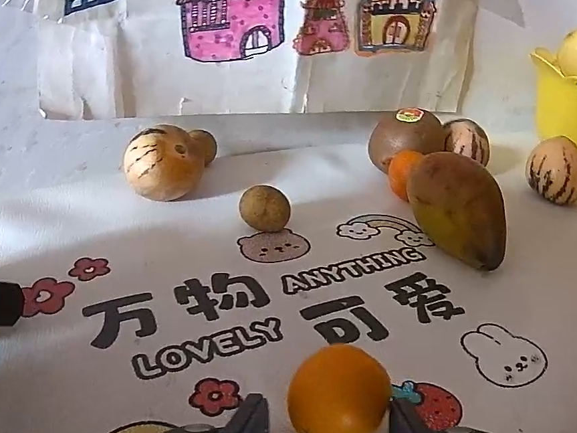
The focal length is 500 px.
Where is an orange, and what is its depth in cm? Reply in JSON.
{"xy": [339, 396], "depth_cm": 13.4}
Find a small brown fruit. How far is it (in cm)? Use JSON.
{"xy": [264, 209], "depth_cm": 26.9}
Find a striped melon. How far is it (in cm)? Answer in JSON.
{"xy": [162, 162], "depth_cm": 27.5}
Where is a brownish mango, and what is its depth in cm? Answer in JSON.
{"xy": [460, 217], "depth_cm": 25.7}
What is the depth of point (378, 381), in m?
0.139
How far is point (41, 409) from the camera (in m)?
0.160
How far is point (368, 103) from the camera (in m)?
0.398
